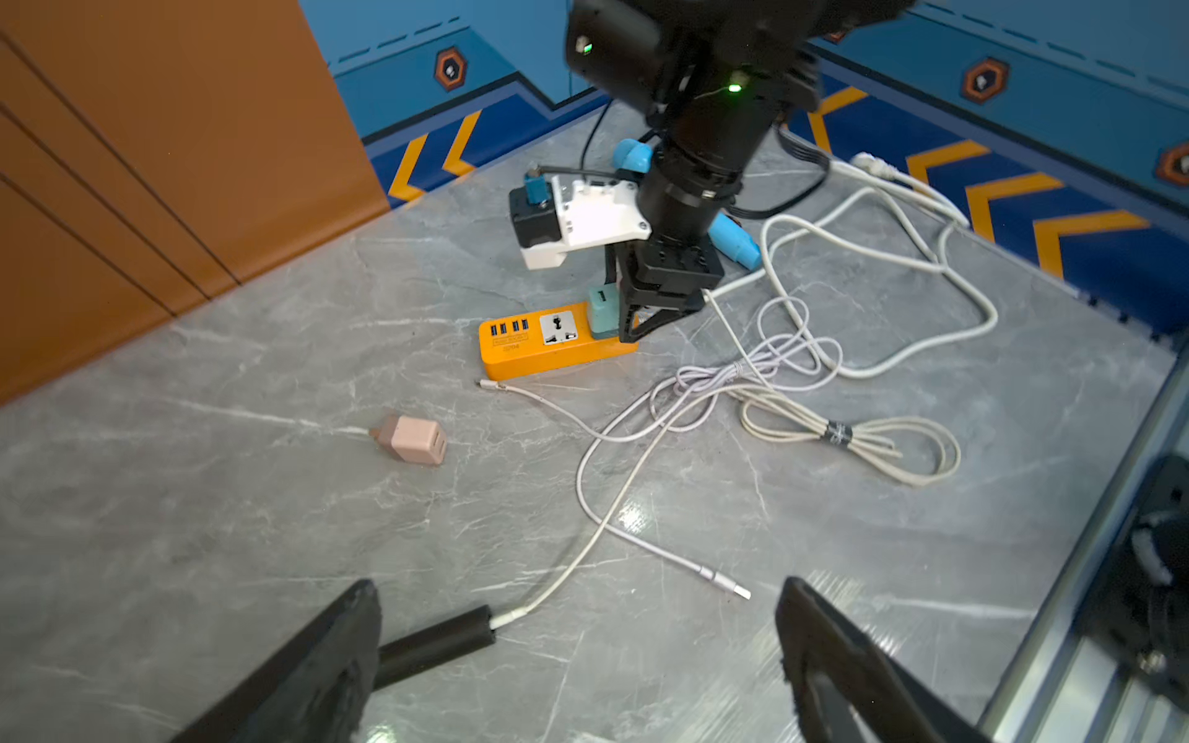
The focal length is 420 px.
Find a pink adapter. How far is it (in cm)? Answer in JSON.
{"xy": [411, 439], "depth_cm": 34.4}
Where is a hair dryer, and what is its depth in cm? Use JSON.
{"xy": [734, 241], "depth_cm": 47.8}
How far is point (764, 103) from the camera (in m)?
0.222
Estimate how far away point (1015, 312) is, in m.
0.452
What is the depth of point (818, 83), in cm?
21.8
